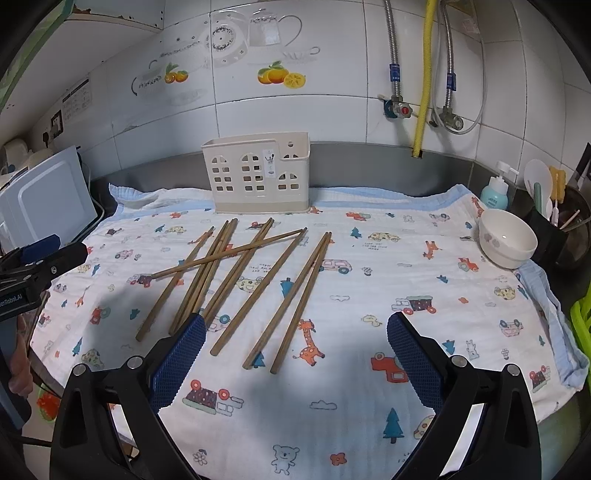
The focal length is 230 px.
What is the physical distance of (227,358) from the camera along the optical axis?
0.197 m

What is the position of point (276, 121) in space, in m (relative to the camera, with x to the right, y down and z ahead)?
(-0.040, -0.277, 0.430)

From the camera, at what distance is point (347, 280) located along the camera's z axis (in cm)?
27.7

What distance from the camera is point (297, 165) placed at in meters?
0.364

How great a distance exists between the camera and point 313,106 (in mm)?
407

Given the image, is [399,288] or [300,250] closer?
[399,288]

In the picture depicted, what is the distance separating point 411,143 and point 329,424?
54.5 centimetres

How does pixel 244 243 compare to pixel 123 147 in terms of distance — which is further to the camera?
pixel 123 147

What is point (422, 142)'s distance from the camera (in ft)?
1.402

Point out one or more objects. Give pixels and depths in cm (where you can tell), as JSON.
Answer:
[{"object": "white bowl", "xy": [508, 240]}, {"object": "cream utensil holder", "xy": [259, 173], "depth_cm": 37.4}]

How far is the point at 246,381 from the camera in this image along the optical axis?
0.178 metres

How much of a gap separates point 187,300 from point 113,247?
27.7cm

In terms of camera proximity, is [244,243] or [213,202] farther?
[213,202]

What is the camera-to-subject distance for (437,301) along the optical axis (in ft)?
0.770

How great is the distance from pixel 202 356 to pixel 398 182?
0.510m

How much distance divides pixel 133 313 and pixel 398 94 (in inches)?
23.22

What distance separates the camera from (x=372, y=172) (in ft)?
1.534

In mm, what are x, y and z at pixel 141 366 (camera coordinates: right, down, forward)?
(-54, 41, 59)
